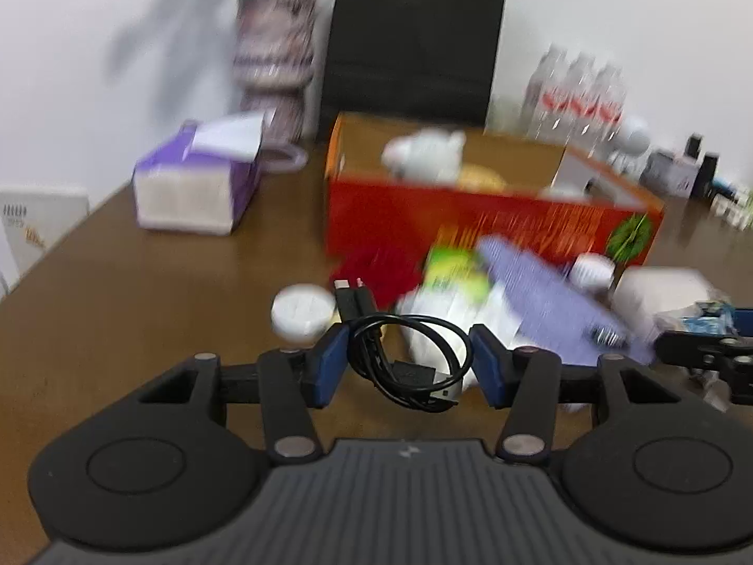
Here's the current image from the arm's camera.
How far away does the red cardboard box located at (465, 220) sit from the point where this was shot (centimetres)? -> 31.2 cm or so.
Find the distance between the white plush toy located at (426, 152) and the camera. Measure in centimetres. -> Roughly 29.6 cm from the viewpoint.
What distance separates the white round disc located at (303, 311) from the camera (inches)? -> Approximately 9.5 in.
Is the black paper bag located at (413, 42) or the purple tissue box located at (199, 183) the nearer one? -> The closer one is the purple tissue box.
